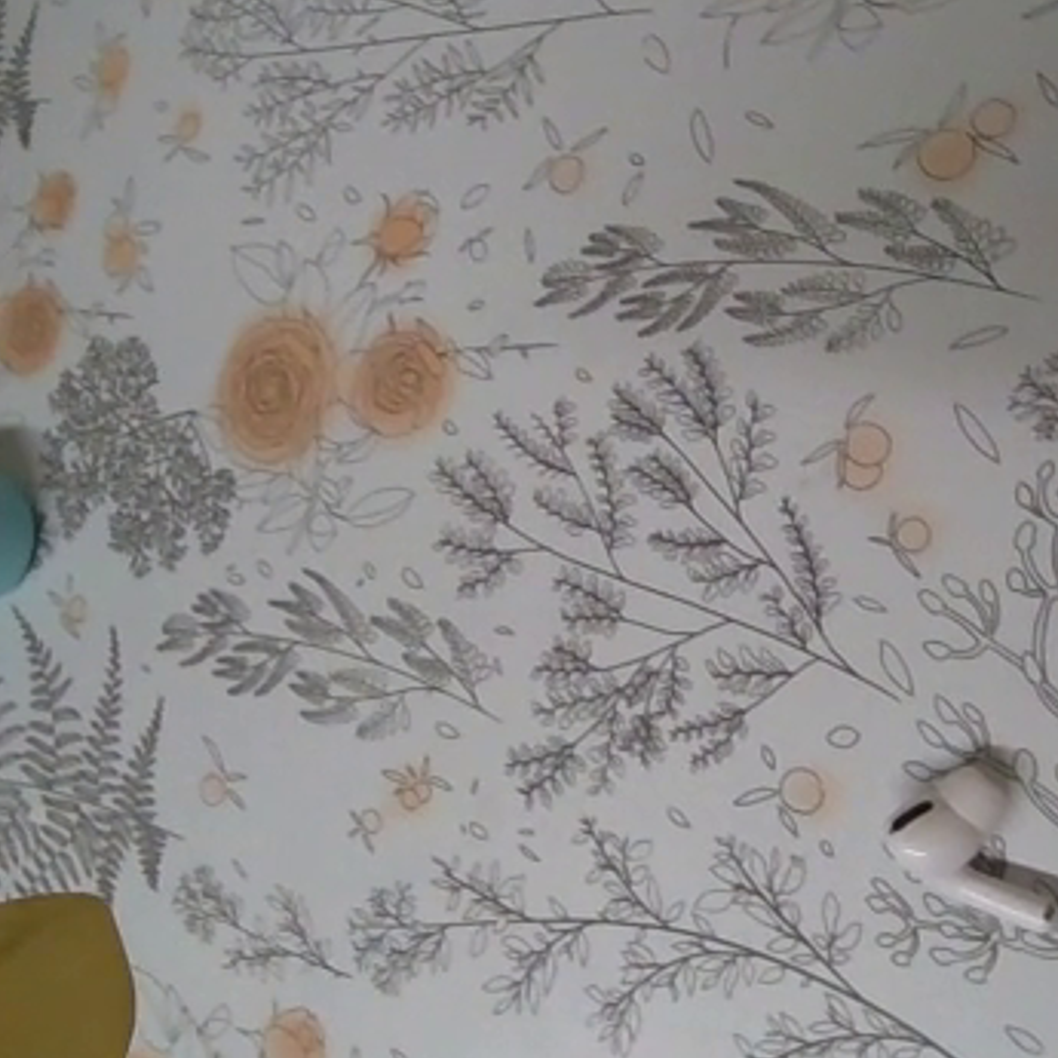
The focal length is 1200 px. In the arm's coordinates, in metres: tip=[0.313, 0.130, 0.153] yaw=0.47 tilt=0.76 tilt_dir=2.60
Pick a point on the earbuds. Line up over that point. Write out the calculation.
Earbuds: pixel (970, 841)
Spot straight below the gripper: (1031, 804)
Offset right in the picture ≈ -0.010 m
Offset up in the picture ≈ -0.006 m
Picture right, in the arm's axes = (cos(yaw), sin(yaw)) = (cos(0.47), sin(0.47)) = (0.892, 0.453)
Picture up, in the arm's axes = (-sin(yaw), cos(yaw)) = (-0.453, 0.892)
Move = offset right × picture right + offset up × picture up = -0.010 × (0.892, 0.453) + (-0.006) × (-0.453, 0.892) = (-0.006, -0.010) m
New position = tip + move = (0.313, 0.130) + (-0.006, -0.010) = (0.307, 0.120) m
Length of the move = √((-0.006)² + (-0.010)²) = 0.012 m
Lined up before the move (within 0.02 m)? 0.012 < 0.02, so yes
